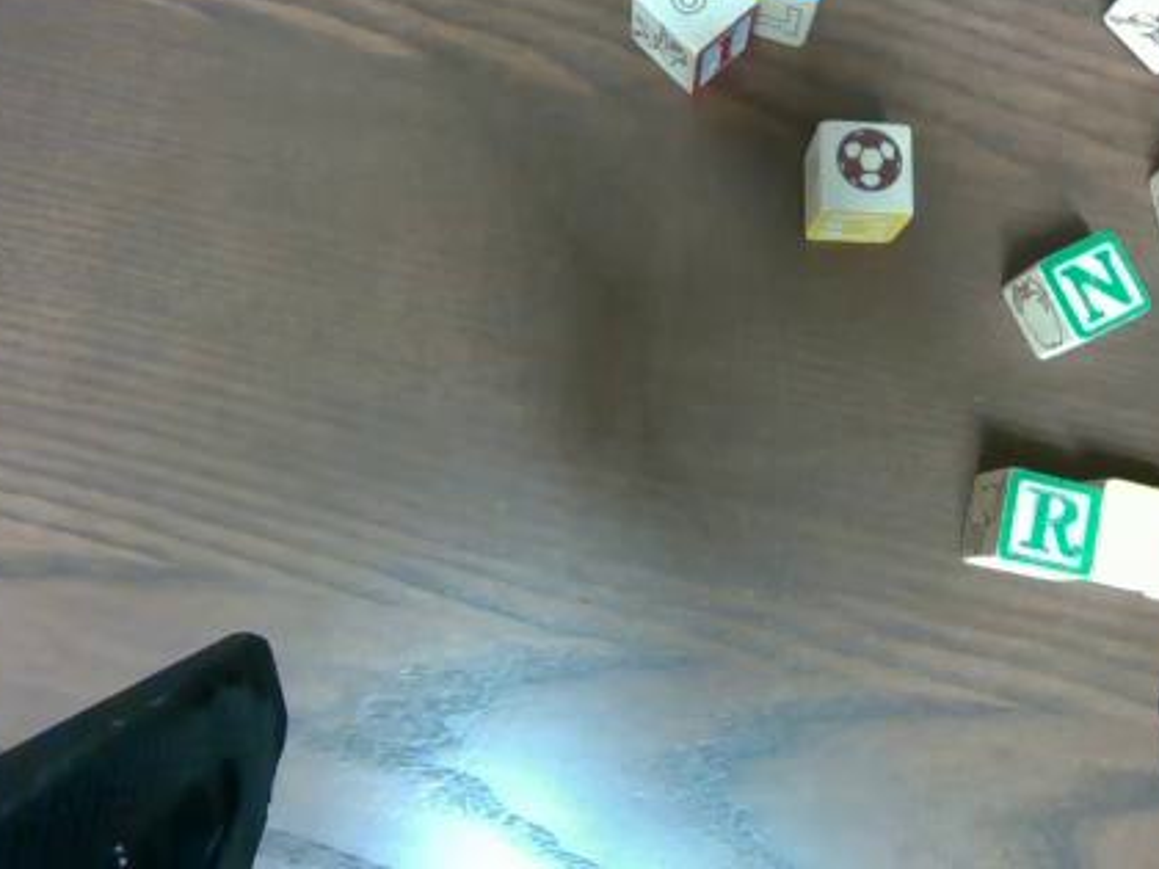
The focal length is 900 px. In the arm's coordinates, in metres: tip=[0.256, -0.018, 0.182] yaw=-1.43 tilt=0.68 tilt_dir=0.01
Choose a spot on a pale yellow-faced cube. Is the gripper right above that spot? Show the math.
Pale yellow-faced cube: pixel (859, 153)
Going straight down, the gripper lands at: (646, 609)
Gap right in the image ~ 0.062 m
Gap up in the image ~ 0.142 m
Image right, in the arm's axes = (cos(yaw), sin(yaw)) = (cos(-1.43), sin(-1.43)) = (0.140, -0.990)
Image up, in the arm's axes = (-sin(yaw), cos(yaw)) = (0.990, 0.140)
Move = gap right * image right + gap up * image up = 0.062 * (0.140, -0.990) + 0.142 * (0.990, 0.140) = (0.149, -0.041) m
New position = tip + move = (0.256, -0.018) + (0.149, -0.041) = (0.405, -0.059) m
Distance to move = sqrt(0.149**2 + (-0.041)**2) = 0.155 m
Lined up (within 0.02 m)? 0.155 >= 0.02, so no
